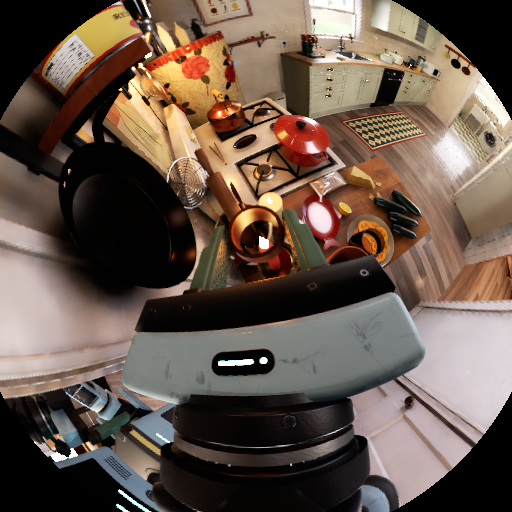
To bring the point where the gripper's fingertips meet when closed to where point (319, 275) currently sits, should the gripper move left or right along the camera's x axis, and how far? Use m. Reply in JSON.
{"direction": "right", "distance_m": 0.024}

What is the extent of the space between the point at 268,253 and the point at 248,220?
0.045 m

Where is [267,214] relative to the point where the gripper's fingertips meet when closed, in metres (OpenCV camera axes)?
(0.010, -0.009, -0.008)

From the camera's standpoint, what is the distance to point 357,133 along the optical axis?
162.7 cm

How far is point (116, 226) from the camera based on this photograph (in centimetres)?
14.0

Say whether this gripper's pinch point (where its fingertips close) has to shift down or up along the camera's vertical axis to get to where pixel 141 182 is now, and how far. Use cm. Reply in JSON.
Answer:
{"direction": "up", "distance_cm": 8.2}

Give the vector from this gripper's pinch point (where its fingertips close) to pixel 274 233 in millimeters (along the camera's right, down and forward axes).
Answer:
(70, -60, 501)

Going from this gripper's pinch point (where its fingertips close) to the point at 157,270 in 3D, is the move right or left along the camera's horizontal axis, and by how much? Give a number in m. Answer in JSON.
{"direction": "left", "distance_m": 0.111}

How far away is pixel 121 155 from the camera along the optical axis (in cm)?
15.1

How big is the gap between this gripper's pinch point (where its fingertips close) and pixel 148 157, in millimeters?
343

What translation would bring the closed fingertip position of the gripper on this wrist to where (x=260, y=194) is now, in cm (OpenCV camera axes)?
(1.9, -22.9, 54.1)

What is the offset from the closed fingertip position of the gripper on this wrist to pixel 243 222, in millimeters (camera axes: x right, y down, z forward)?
(-11, -5, 3)

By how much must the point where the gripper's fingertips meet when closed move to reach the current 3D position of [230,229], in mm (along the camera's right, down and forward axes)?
(-20, 4, -12)

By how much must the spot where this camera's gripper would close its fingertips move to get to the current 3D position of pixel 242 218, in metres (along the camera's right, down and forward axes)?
(-0.011, -0.007, -0.004)

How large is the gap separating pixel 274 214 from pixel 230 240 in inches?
1.58

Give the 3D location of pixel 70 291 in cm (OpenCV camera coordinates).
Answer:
(-14.5, 2.8, 7.9)

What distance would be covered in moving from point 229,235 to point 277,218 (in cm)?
4.0

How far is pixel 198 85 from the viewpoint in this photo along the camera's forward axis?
2.060 feet

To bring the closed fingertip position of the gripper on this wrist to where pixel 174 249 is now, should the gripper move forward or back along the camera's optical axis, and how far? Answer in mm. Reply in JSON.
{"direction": "forward", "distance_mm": 68}

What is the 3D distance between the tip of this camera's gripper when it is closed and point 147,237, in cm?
13.5
